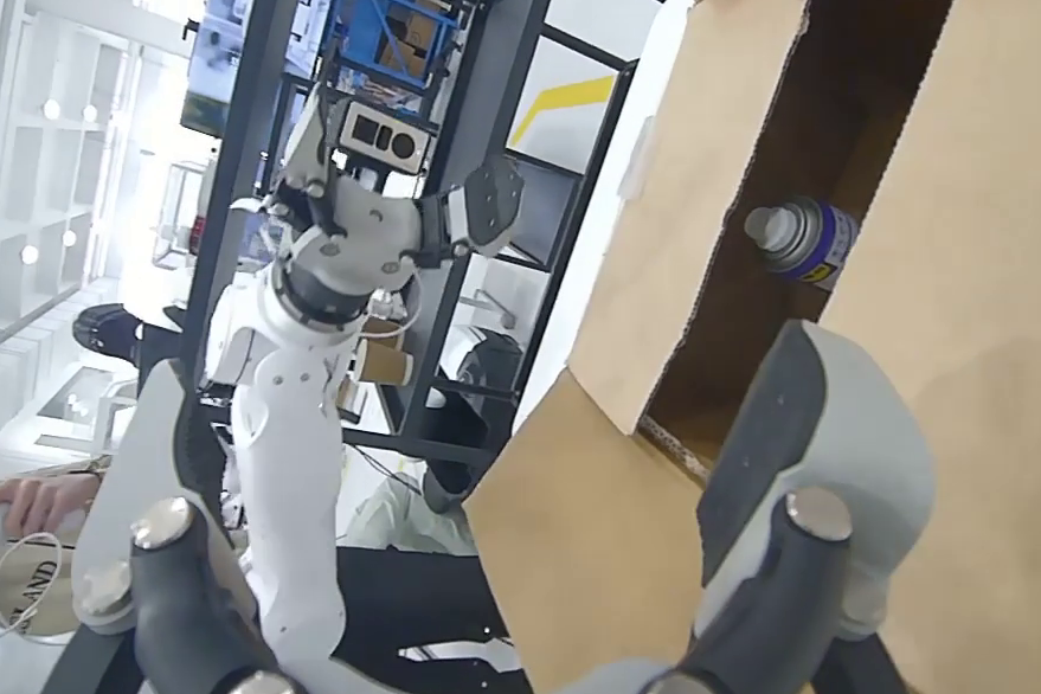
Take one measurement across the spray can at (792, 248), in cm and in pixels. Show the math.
Real size ≈ 4.3 cm
Endpoints: (779, 276), (815, 201)
Apparent size = √((815 - 779)² + (276 - 201)²) = 83 px
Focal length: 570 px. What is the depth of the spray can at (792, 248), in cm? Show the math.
Depth = focal length × real size / apparent size = 570 × 4.3 / 83 = 29.5 cm
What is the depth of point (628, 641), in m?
0.242
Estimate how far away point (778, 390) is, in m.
0.089
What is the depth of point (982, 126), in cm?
16.4
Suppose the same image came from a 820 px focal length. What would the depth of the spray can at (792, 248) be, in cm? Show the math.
Depth = focal length × real size / apparent size = 820 × 4.3 / 83 = 42.5 cm
